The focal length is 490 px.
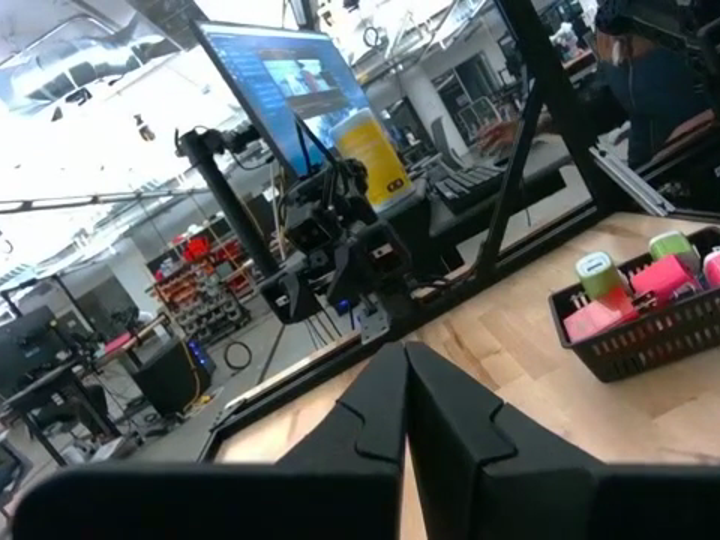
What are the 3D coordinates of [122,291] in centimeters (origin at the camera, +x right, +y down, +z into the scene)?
(-249.0, 22.9, 506.7)

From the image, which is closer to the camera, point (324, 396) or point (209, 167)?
point (324, 396)

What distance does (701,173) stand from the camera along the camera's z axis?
2.433 feet

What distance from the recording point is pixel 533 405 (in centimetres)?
43.7

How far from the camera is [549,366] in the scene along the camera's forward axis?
1.571 feet

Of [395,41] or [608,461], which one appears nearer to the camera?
[608,461]

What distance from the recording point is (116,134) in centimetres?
483.7

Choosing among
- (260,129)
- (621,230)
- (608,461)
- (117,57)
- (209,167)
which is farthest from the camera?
(117,57)

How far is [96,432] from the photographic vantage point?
4500mm

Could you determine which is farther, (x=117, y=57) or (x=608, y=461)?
(x=117, y=57)

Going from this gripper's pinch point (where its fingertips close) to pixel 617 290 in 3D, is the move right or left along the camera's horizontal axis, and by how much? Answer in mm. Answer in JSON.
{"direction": "right", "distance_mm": 206}

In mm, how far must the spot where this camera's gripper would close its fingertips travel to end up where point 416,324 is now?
682

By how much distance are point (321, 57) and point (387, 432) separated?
1.61 meters

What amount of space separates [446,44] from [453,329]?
472.7 centimetres

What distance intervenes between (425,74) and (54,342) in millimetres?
4293

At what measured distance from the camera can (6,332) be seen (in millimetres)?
4165

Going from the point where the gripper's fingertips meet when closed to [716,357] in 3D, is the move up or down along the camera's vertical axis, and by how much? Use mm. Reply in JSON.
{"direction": "down", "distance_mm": 46}

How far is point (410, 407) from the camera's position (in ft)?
0.28

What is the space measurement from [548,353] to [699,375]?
155mm

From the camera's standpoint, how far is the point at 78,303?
491.3 centimetres

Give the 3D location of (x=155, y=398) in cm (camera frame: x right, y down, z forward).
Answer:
(-197.7, 123.8, 465.9)

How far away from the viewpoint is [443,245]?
108.3 cm

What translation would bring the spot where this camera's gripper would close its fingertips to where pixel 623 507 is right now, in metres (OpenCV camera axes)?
(0.009, -0.003, -0.074)

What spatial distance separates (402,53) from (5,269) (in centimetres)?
445.7

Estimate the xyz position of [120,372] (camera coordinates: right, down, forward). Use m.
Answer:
(-2.436, 1.047, 4.912)

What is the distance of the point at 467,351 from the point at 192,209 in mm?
5038

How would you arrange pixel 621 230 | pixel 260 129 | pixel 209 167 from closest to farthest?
1. pixel 621 230
2. pixel 260 129
3. pixel 209 167
